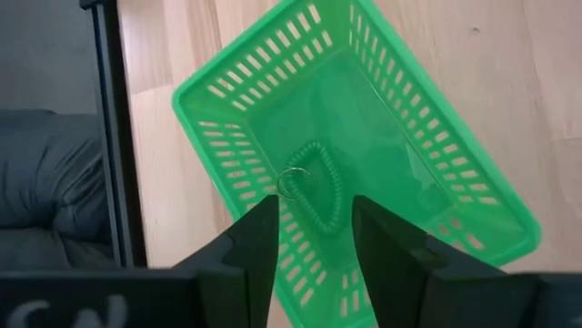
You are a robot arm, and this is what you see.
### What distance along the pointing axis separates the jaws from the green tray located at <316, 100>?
92 mm

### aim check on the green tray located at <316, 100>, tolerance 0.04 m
yes

